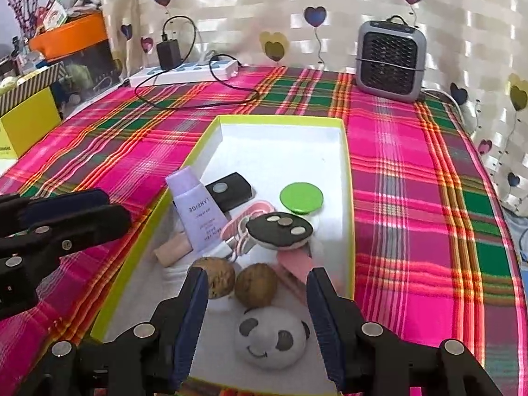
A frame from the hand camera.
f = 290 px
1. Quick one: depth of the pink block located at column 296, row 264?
Approximately 17.9 centimetres
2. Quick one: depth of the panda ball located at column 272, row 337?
Approximately 15.3 centimetres
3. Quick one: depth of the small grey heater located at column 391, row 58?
Approximately 37.8 centimetres
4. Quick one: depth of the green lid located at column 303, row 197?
Approximately 21.5 centimetres
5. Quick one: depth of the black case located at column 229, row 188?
Approximately 24.2 centimetres
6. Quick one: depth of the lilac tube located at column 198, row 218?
Approximately 20.5 centimetres
